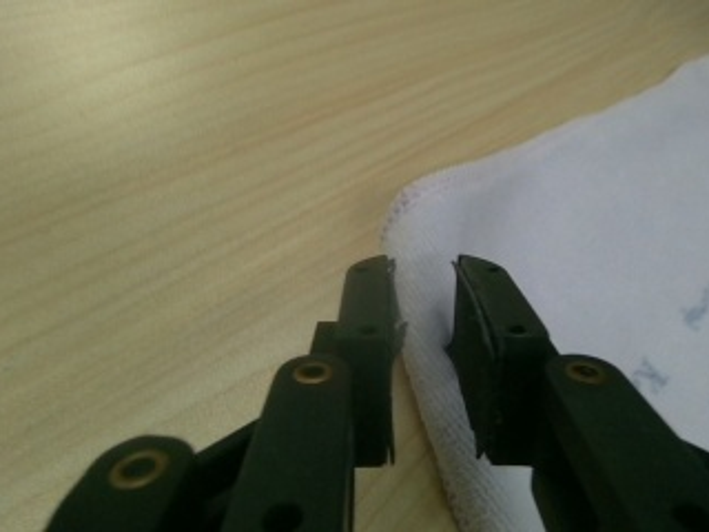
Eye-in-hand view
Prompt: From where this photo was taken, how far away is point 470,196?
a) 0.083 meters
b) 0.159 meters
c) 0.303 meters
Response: b

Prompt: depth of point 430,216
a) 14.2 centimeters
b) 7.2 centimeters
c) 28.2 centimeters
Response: a

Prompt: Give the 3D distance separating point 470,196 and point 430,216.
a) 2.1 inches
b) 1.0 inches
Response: b

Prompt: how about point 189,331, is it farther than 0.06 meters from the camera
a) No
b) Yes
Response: b

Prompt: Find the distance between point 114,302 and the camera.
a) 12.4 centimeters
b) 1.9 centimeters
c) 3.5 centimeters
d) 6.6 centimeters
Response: a

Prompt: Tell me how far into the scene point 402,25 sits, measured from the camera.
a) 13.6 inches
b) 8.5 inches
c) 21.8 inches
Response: b

